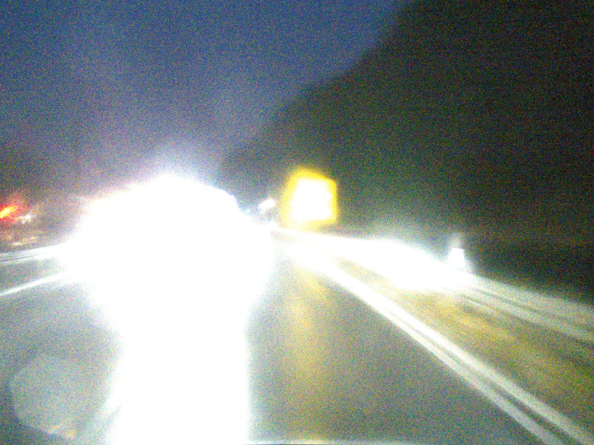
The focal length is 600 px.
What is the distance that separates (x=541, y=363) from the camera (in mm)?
5721

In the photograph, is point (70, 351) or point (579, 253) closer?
point (70, 351)

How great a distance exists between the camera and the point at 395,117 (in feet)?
76.2

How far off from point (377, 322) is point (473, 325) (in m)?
1.92

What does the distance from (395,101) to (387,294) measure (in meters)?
17.8

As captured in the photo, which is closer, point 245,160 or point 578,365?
point 578,365

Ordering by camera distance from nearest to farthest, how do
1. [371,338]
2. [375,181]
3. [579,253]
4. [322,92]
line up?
1. [371,338]
2. [579,253]
3. [375,181]
4. [322,92]

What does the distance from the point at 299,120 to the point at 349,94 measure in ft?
13.5

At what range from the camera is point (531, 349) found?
20.4 ft

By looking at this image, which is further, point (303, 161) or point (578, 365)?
point (303, 161)

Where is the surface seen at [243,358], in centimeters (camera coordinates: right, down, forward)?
(-62, 150, 693)

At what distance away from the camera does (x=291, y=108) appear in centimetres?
4437

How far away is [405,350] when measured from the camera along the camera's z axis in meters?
7.42

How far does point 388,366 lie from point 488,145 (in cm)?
1450

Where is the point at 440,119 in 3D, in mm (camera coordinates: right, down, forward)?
(5921, -4035, 24686)

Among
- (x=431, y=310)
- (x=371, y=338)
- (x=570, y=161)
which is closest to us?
(x=371, y=338)

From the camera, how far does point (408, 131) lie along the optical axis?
999 inches

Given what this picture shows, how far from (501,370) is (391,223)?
69.1ft

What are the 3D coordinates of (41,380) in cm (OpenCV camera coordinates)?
(-250, 147, 584)

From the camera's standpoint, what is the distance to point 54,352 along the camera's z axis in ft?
23.1

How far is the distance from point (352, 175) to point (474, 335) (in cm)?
3783

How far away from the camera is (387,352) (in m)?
7.20

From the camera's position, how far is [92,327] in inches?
343
